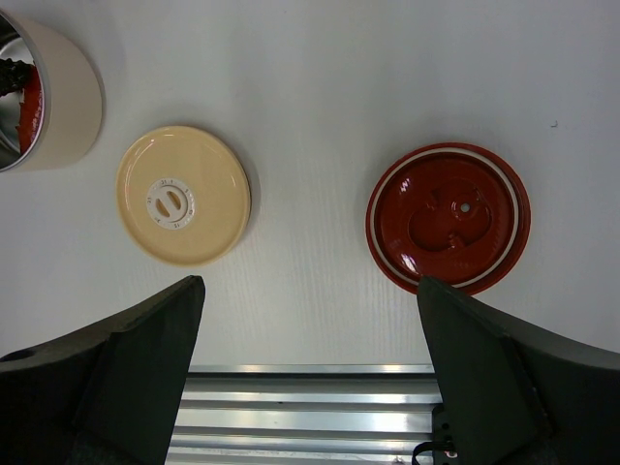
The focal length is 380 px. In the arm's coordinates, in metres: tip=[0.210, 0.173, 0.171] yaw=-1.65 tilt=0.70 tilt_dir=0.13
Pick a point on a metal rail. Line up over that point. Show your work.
Metal rail: at (310, 407)
Going straight down, the gripper lands at: (345, 224)
Error right in the picture ≈ -0.031 m
Error up in the picture ≈ -0.169 m
Picture right, in the arm's axes = (cos(yaw), sin(yaw)) = (cos(-1.65), sin(-1.65)) = (-0.079, -0.997)
Picture up, in the arm's axes = (-sin(yaw), cos(yaw)) = (0.997, -0.079)
Move = error right · picture right + error up · picture up = -0.031 · (-0.079, -0.997) + (-0.169) · (0.997, -0.079) = (-0.166, 0.044) m
Target = tip + move = (0.210, 0.173) + (-0.166, 0.044) = (0.044, 0.217) m
Length of the move = √((-0.166)² + 0.044²) = 0.172 m
Lined up before the move (within 0.02 m)? 0.172 ≥ 0.02, so no
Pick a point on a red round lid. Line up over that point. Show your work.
Red round lid: at (448, 217)
Going straight down, the gripper lands at: (345, 224)
Error right in the picture ≈ 0.077 m
Error up in the picture ≈ 0.007 m
Picture right, in the arm's axes = (cos(yaw), sin(yaw)) = (cos(-1.65), sin(-1.65)) = (-0.079, -0.997)
Picture up, in the arm's axes = (-sin(yaw), cos(yaw)) = (0.997, -0.079)
Move = error right · picture right + error up · picture up = 0.077 · (-0.079, -0.997) + 0.007 · (0.997, -0.079) = (0.001, -0.077) m
Target = tip + move = (0.210, 0.173) + (0.001, -0.077) = (0.211, 0.096) m
Length of the move = √(0.001² + (-0.077)²) = 0.077 m
Lined up before the move (within 0.02 m)? 0.077 ≥ 0.02, so no
